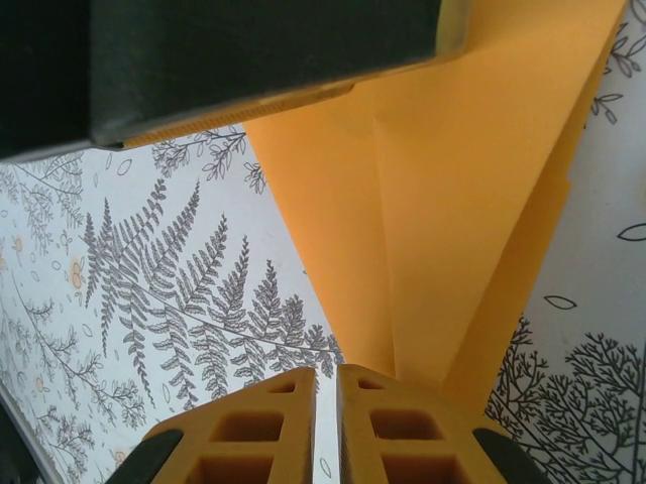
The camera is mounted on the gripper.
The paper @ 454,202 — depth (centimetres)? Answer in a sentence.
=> From the viewpoint of this photo, the paper @ 454,202 is 8.3 cm away.
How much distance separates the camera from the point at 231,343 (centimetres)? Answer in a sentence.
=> The z-distance from the camera to the point at 231,343 is 14.2 cm.
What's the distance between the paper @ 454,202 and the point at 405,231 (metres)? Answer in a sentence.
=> Measured point to point, the paper @ 454,202 and the point at 405,231 are 0.013 m apart.
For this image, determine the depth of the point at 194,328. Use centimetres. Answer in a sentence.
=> Relative to the camera, the point at 194,328 sits at a depth of 15.4 cm.
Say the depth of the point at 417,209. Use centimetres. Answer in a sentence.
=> Along the camera's viewing axis, the point at 417,209 is 8.8 cm out.
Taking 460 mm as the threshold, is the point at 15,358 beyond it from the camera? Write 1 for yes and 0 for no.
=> 0
